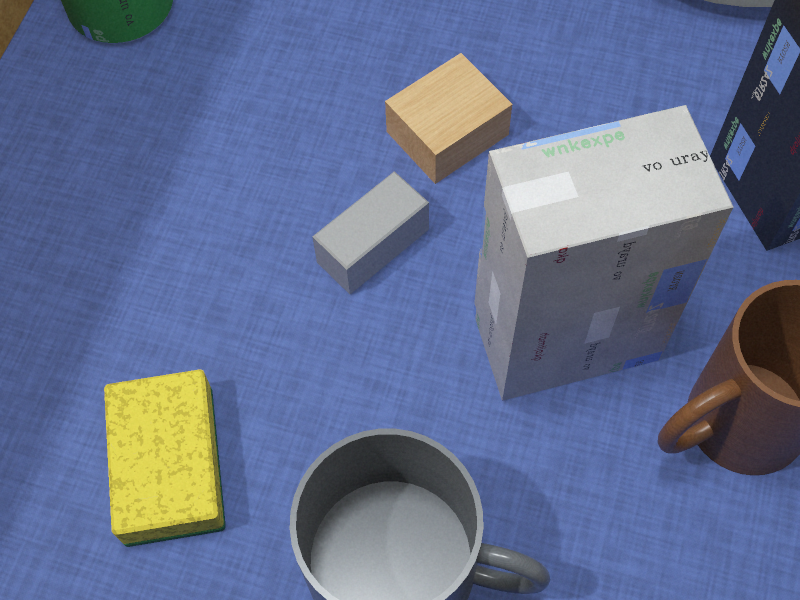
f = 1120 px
**What distance separates the block at (448, 117) from the camera?
[1] 0.691 m
[2] 1.234 m**
1

**So is the box at (593, 248) further from the camera than 0.27 m, would you say?
[1] No
[2] Yes**
2

**Is the mug at (398, 525) more distant from the camera than 1 m?
[1] Yes
[2] No**
2

